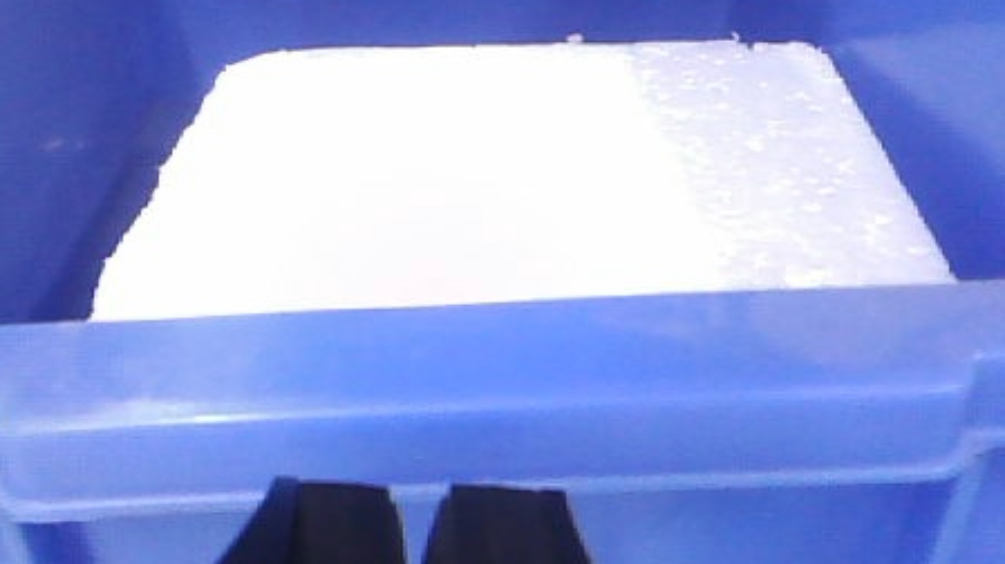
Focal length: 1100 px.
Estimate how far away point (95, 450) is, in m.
0.15
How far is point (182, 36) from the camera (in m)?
0.60
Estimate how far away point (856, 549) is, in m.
0.18
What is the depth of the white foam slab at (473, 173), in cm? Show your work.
Real span ≈ 24.0 cm
Endpoints: (154, 188), (885, 154)
Span in pixels = √((885 - 154)² + (188 - 154)²) = 732 px
Depth = focal length × real span / span in pixels = 1100 × 24.0 / 732 = 36.1 cm
